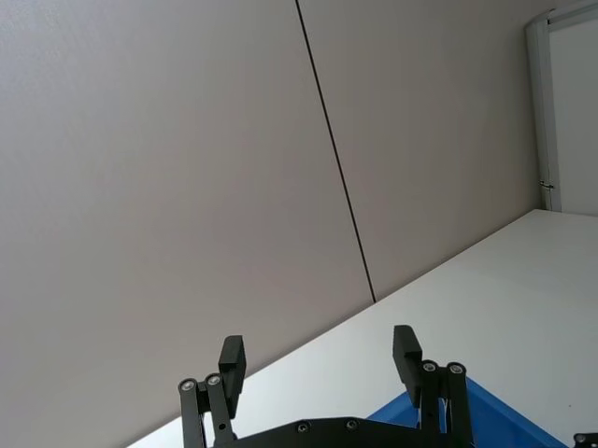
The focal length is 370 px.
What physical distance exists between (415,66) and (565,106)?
29.0 centimetres

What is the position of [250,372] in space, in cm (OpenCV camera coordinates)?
(-7.1, 22.0, 52.3)

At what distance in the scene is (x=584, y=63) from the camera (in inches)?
23.21

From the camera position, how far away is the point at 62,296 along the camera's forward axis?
409 mm

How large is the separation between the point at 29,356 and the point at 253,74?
418mm

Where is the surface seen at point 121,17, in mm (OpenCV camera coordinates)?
(-195, -219, 396)

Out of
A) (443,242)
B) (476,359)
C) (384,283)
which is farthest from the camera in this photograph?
(443,242)

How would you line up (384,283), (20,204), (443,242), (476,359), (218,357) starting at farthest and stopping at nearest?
(443,242), (384,283), (218,357), (476,359), (20,204)

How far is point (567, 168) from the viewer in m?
0.66

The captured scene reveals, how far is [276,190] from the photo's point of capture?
50.5cm

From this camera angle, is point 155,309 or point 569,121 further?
point 569,121

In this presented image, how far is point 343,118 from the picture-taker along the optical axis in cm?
53.5

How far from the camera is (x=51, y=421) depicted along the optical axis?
16.54 inches

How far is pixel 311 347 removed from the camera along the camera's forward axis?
21.01 inches

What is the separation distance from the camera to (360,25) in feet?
1.72

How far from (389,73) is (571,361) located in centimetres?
43.8

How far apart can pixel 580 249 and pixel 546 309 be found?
0.17 meters

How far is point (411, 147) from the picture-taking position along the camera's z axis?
596mm

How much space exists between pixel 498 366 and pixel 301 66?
1.453 ft

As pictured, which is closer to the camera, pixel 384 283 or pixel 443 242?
pixel 384 283

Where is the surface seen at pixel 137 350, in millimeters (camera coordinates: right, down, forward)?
(-202, 164, 453)

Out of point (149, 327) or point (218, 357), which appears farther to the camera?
point (218, 357)

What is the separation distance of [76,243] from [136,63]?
213 mm
